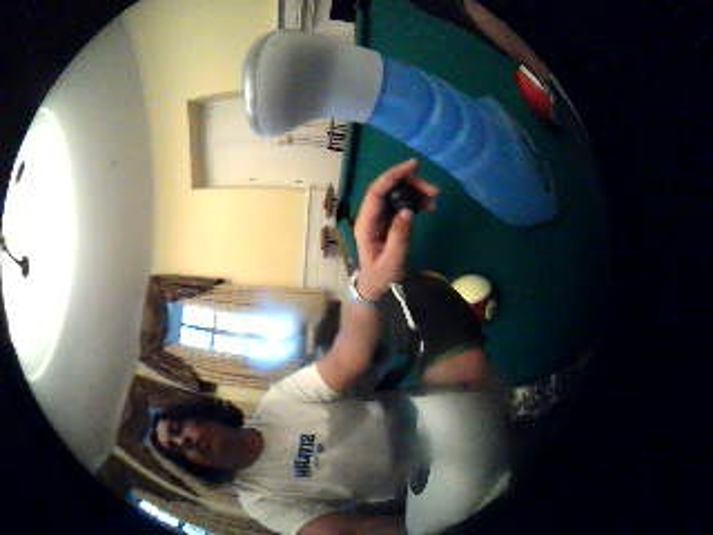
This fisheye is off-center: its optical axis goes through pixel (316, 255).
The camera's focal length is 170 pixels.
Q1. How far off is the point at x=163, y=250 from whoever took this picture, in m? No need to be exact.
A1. 2.35 m or so.

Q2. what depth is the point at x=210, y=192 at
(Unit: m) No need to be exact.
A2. About 2.31 m from the camera.

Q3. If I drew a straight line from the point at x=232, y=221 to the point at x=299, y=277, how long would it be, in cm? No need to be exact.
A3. The distance is about 134 cm.

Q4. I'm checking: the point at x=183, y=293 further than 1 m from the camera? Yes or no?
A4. Yes.

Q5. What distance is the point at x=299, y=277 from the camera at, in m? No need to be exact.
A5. 2.66 m or so.

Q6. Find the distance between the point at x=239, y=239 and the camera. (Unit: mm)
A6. I'd estimate 2476 mm.

